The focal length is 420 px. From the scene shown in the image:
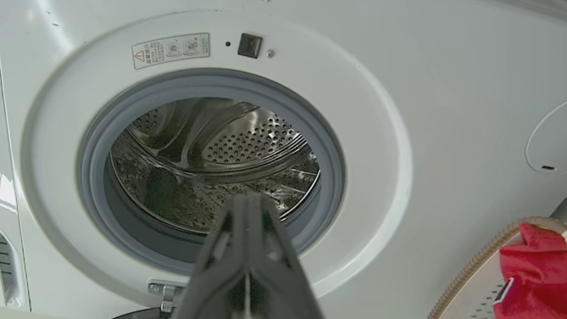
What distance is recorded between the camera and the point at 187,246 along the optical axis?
656 mm

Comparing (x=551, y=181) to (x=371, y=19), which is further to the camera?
(x=551, y=181)

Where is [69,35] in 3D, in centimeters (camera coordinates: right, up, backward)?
(-20.4, 11.9, -38.6)

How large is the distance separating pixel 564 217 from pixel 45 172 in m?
0.696

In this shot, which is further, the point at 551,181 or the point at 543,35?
the point at 551,181

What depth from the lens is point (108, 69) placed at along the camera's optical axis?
1.399 feet

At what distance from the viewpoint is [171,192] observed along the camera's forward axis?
0.818m

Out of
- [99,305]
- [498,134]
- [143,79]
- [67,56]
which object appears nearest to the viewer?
[67,56]

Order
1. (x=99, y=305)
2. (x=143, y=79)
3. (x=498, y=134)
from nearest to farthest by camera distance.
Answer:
(x=143, y=79) → (x=498, y=134) → (x=99, y=305)

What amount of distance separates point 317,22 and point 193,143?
57.0 cm

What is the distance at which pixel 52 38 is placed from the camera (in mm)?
386

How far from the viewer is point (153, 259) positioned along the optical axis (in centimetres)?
60.5

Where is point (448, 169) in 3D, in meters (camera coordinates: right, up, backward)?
(0.197, -0.012, -0.527)

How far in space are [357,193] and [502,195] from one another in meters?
0.185

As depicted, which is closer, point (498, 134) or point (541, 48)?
point (541, 48)

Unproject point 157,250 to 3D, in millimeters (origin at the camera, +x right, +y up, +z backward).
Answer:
(-191, -136, -606)

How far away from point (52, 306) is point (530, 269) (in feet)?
2.161

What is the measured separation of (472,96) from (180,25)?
31.5 cm

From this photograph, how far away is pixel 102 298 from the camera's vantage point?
61.7cm

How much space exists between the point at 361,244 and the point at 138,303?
359 millimetres

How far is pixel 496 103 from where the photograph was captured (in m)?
0.480

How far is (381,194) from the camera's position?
56.0 cm

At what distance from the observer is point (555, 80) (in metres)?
0.474
